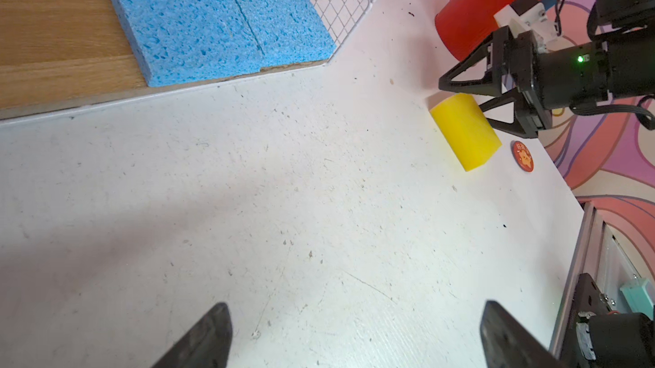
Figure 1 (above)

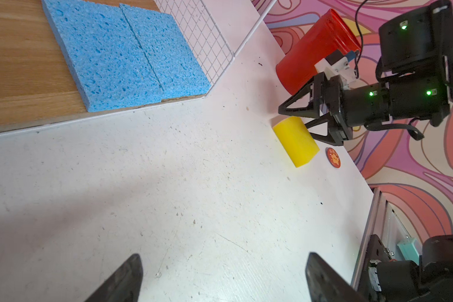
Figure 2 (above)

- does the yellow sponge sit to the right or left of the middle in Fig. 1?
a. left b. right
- b. right
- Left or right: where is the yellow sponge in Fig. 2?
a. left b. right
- b. right
